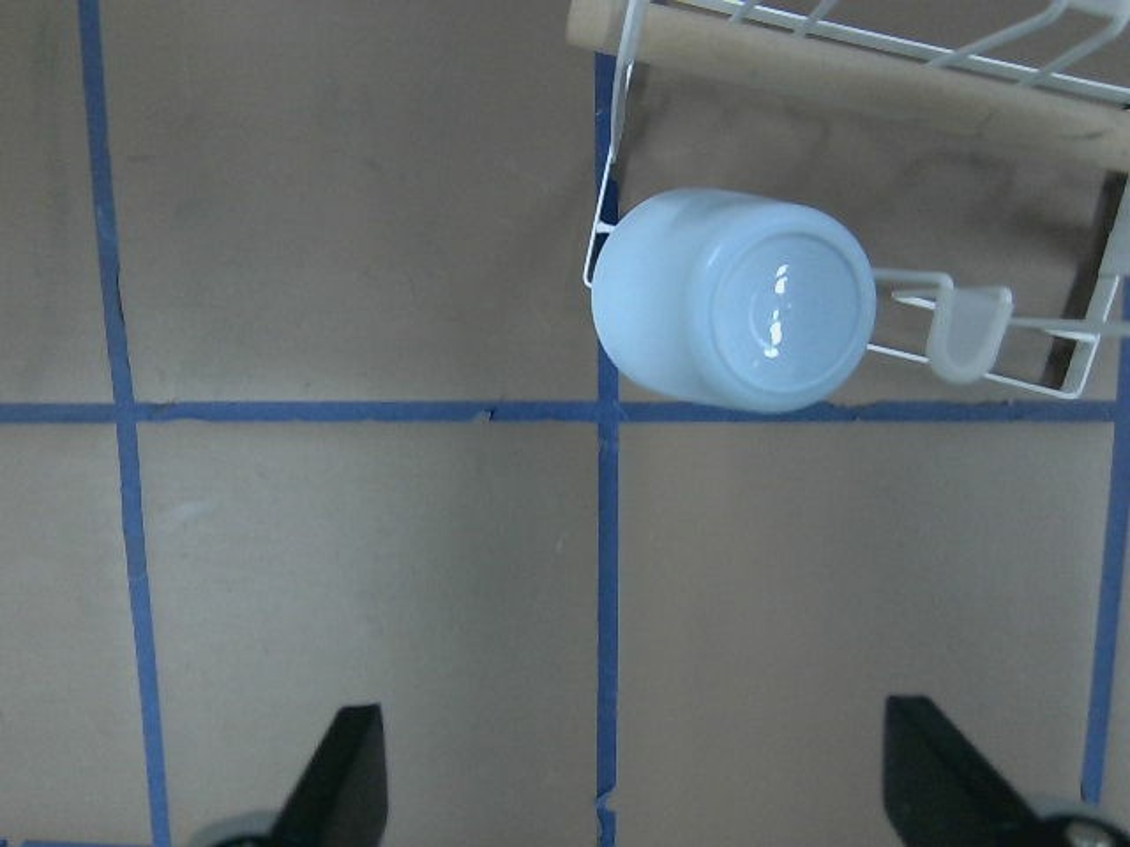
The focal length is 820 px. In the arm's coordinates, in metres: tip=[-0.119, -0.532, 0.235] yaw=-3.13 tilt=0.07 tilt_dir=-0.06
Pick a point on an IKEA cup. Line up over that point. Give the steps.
IKEA cup: pixel (735, 299)
Where the gripper would land: (627, 500)
Error right in the picture ~ 0.030 m
Error up in the picture ~ 0.086 m
Picture right, in the arm's axes = (cos(yaw), sin(yaw)) = (cos(-3.13), sin(-3.13)) = (-1.000, -0.012)
Picture up, in the arm's axes = (-sin(yaw), cos(yaw)) = (0.012, -1.000)
Move = error right * picture right + error up * picture up = 0.030 * (-1.000, -0.012) + 0.086 * (0.012, -1.000) = (-0.029, -0.086) m
Goal = tip + move = (-0.119, -0.532) + (-0.029, -0.086) = (-0.148, -0.618) m
Distance to move = sqrt((-0.029)**2 + (-0.086)**2) = 0.091 m
Lined up to begin with (within 0.02 m)? 0.091 >= 0.02, so no
